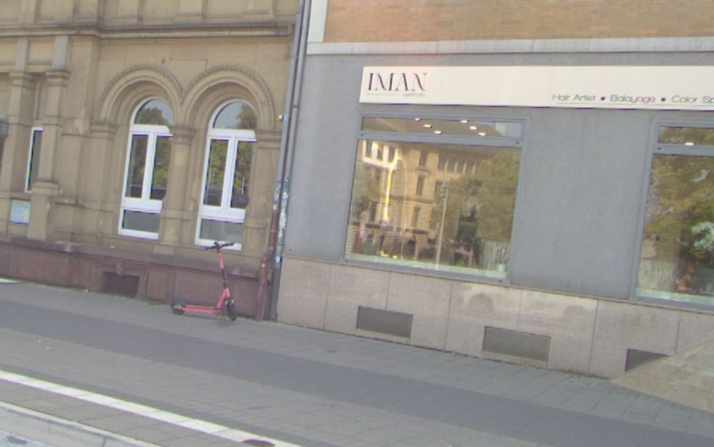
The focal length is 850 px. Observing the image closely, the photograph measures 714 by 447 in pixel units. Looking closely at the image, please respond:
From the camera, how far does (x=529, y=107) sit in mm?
12952

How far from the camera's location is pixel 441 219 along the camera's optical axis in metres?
19.3

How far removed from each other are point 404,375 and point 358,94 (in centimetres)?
546

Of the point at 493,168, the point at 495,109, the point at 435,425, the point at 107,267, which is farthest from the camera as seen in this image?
the point at 493,168

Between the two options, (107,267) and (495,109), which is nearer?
(495,109)

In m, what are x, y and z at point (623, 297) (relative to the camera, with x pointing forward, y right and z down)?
(12.27, 3.54, 0.97)

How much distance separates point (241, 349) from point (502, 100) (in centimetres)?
544

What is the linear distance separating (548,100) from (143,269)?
7.38 metres

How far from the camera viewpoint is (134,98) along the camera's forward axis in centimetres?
1588

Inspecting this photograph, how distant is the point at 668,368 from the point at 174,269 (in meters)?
7.94

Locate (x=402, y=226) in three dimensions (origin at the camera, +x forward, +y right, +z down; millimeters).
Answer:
(19513, 932, 69)

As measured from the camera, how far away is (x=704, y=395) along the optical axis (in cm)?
1071

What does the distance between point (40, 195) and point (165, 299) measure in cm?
329

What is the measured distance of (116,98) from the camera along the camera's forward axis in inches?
621

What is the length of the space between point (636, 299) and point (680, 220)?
5.93 meters

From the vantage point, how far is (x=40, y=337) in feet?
30.4

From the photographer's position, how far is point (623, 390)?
36.9ft

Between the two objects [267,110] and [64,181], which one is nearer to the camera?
[267,110]

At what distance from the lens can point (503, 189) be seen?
740 inches

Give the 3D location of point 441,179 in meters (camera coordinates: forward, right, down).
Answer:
(19.27, 1.76, -0.90)

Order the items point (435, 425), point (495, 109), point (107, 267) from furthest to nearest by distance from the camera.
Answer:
point (107, 267), point (495, 109), point (435, 425)

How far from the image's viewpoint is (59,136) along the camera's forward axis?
1575 centimetres

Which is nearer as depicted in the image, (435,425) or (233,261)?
(435,425)
